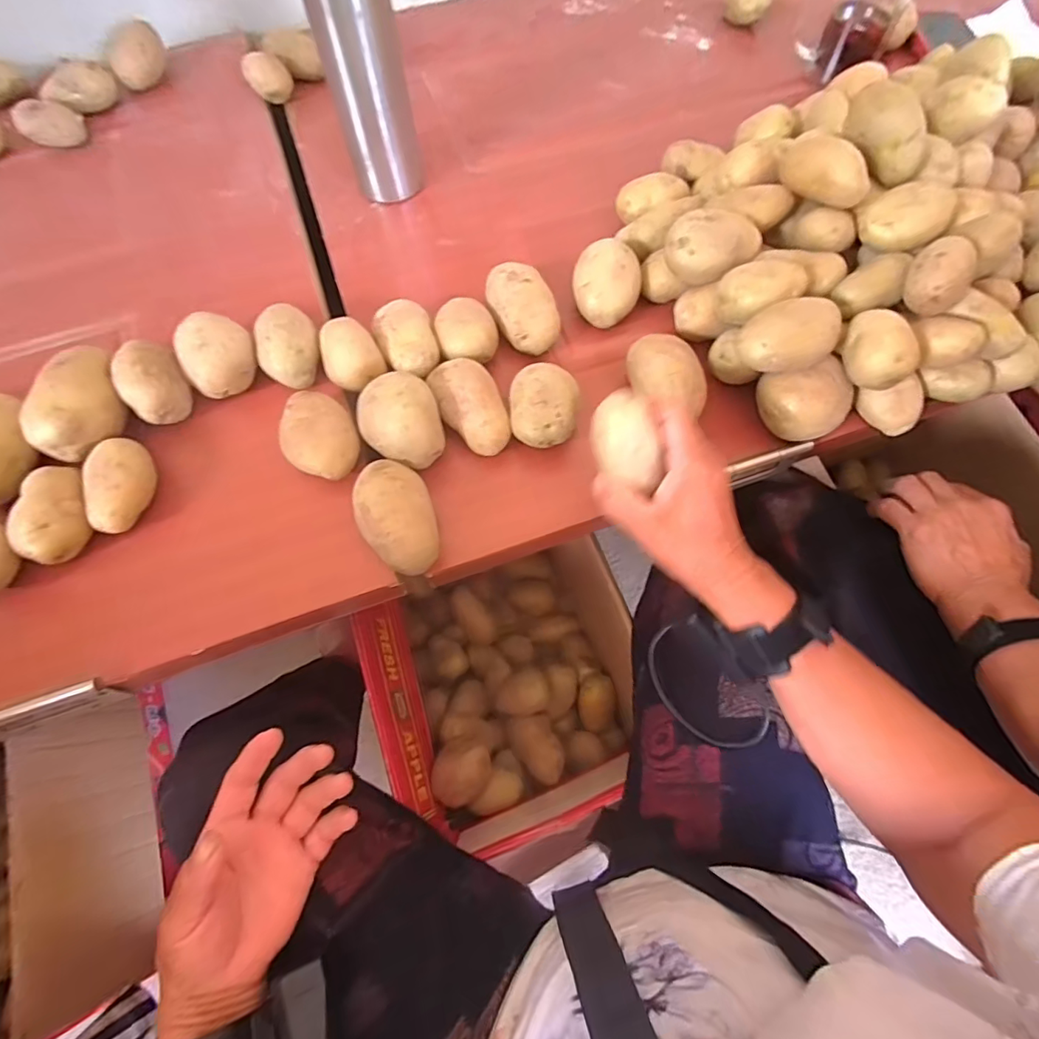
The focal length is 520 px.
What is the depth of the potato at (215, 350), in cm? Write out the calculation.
Edges: (214, 313), (214, 400)
Real size ≈ 7.3 cm
Size in pixels = 400 − 313 = 87 px
Depth = focal length × real size ÷ size in pixels = 520 × 7.3 ÷ 87 = 43.6 cm
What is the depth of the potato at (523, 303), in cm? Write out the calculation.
Edges: (502, 263), (547, 352)
Real size ≈ 9.0 cm
Size in pixels = √((547 − 502)² + (352 − 263)²) = 100 px
Depth = focal length × real size ÷ size in pixels = 520 × 9.0 ÷ 100 = 46.8 cm
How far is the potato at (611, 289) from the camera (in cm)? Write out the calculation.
Edges: (606, 237), (606, 329)
Real size ≈ 8.3 cm
Size in pixels = 329 − 237 = 92 px
Depth = focal length × real size ÷ size in pixels = 520 × 8.3 ÷ 92 = 46.9 cm
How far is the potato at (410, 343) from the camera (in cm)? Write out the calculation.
Edges: (392, 301), (425, 377)
Real size ≈ 7.3 cm
Size in pixels = √((425 − 392)² + (377 − 301)²) = 83 px
Depth = focal length × real size ÷ size in pixels = 520 × 7.3 ÷ 83 = 45.7 cm
